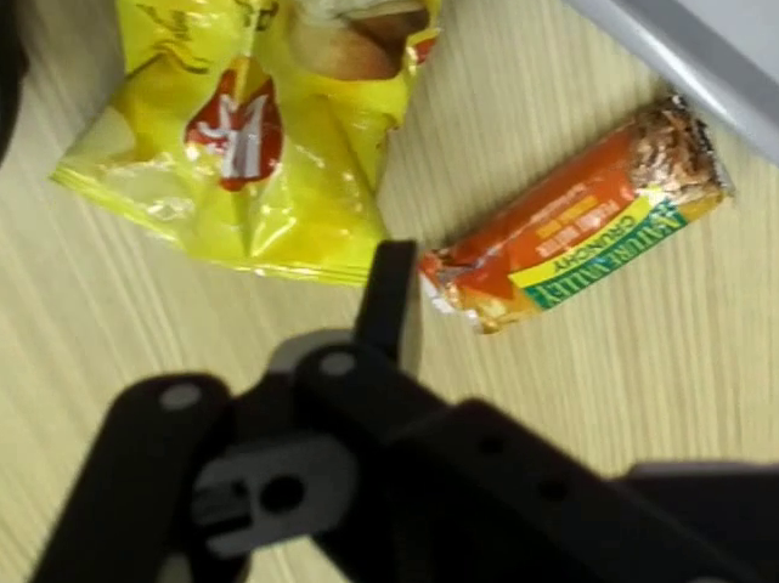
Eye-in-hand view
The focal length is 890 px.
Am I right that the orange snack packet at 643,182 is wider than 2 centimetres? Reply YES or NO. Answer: YES
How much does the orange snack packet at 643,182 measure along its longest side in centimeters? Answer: about 12.2 centimetres
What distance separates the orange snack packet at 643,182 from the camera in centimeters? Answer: about 31.6 centimetres
